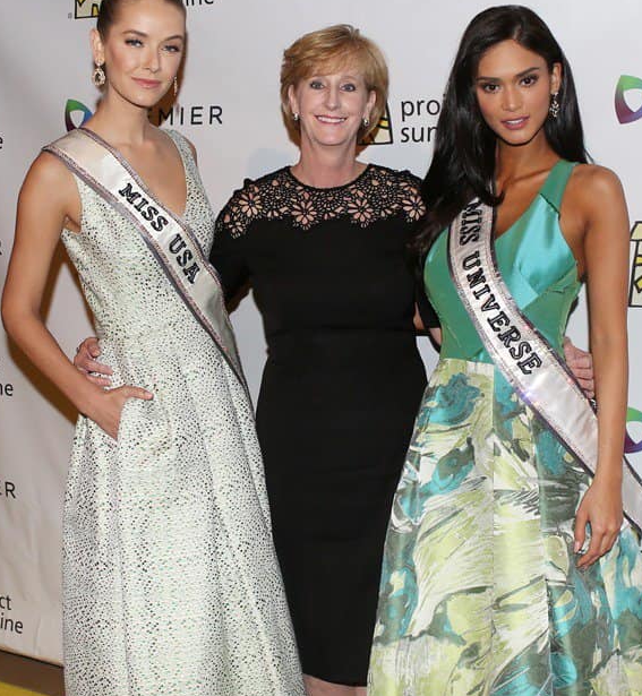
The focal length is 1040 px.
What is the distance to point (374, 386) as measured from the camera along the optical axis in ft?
6.29

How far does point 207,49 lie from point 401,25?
1.63ft

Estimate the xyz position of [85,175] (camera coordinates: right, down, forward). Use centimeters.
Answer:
(-40, -29, 178)

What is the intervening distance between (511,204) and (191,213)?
57 centimetres

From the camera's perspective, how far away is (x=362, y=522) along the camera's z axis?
194 centimetres

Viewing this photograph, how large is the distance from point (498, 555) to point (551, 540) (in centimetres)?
9

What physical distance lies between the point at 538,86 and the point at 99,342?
0.92 meters

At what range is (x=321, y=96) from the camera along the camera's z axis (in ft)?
6.26

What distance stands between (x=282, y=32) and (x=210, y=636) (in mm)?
1355

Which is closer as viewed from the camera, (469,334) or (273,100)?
(469,334)

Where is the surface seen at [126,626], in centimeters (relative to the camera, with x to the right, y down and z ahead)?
(-34, 48, 179)

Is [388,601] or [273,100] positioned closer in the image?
[388,601]

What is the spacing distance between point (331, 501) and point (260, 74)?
3.46ft

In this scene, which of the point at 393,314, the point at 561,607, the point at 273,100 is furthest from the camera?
the point at 273,100

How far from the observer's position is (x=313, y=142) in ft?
6.39

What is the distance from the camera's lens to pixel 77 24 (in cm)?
262

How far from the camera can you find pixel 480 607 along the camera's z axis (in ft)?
5.54

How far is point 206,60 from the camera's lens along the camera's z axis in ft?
8.13

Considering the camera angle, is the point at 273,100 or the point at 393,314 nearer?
the point at 393,314

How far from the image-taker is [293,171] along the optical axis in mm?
2008

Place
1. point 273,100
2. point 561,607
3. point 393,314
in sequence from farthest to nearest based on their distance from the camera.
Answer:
1. point 273,100
2. point 393,314
3. point 561,607

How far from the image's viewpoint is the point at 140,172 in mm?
1846

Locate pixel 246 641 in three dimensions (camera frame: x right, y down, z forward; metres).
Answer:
(-0.13, 0.52, 1.82)
